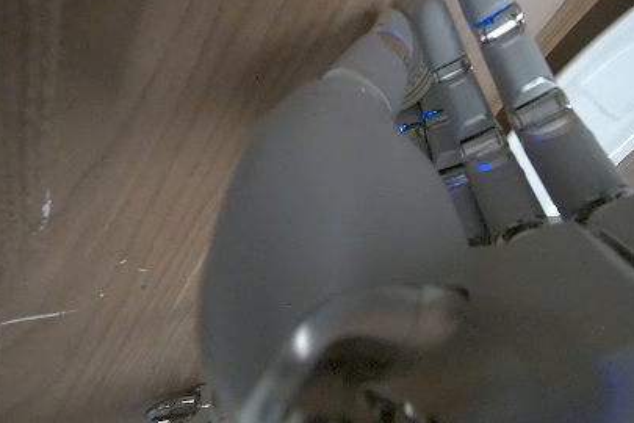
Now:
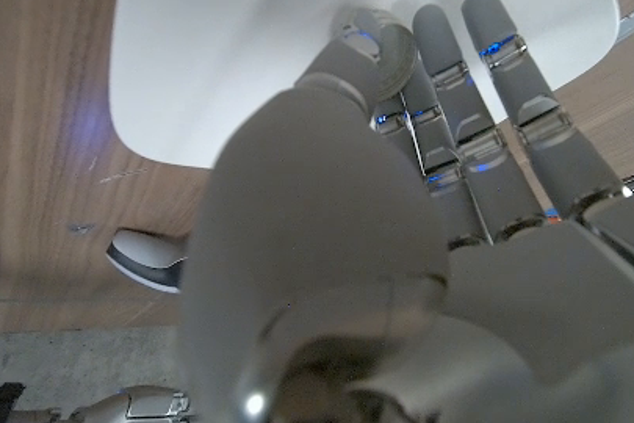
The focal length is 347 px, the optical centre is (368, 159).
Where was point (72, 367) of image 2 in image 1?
out of view
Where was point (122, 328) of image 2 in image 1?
out of view
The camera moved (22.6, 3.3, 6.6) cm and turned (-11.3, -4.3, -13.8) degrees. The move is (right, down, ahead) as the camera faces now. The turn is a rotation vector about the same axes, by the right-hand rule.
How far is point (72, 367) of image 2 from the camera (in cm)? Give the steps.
Same point in image 1: out of view, so can't triangulate
Estimated depth: about 61.5 cm
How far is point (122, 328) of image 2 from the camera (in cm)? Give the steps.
Same point in image 1: out of view, so can't triangulate
Estimated depth: about 67.6 cm
